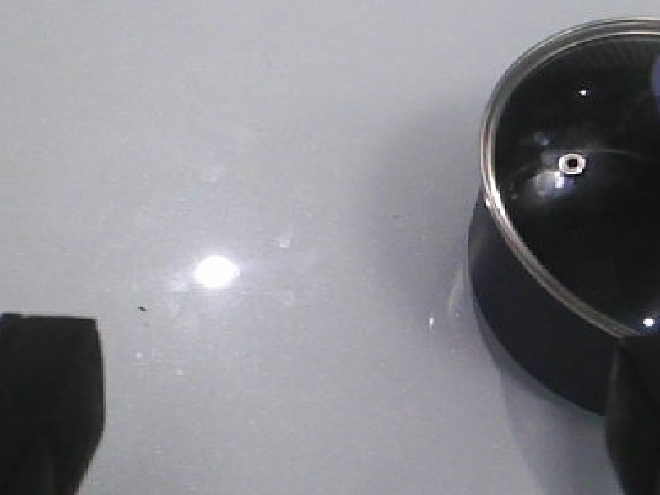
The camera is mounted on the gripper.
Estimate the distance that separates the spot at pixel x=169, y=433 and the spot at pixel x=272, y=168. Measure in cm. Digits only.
14.9
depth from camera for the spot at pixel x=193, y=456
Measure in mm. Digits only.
372
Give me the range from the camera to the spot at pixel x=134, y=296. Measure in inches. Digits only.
16.1
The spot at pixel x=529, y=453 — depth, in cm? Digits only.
37.3
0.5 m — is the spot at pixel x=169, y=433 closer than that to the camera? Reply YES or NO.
YES
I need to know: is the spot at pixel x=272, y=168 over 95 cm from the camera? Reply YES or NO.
NO
